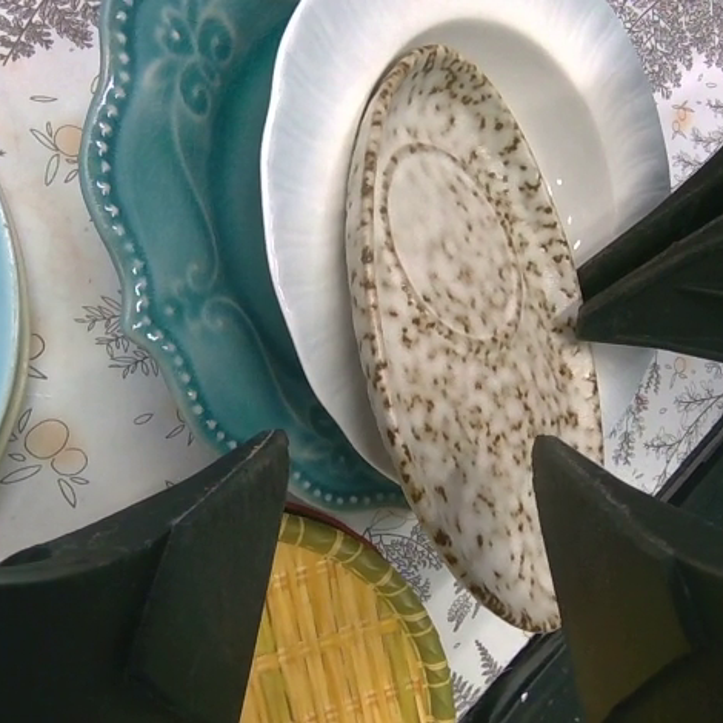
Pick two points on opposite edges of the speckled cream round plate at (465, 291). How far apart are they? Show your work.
True span ≈ 16.6 cm
Opposite edges: (417, 49), (527, 630)
Span in the image = √((527 - 417)² + (630 - 49)²) = 591 px
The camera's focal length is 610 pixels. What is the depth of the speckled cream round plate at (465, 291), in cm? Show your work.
Distance = focal length × true span / span in the image = 610 × 16.6 / 591 = 17.1 cm
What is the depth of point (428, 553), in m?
0.255
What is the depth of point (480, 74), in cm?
19.4
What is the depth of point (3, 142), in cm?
18.2
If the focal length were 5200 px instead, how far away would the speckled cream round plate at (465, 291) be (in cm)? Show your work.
Distance = focal length × true span / span in the image = 5200 × 16.6 / 591 = 146.1 cm
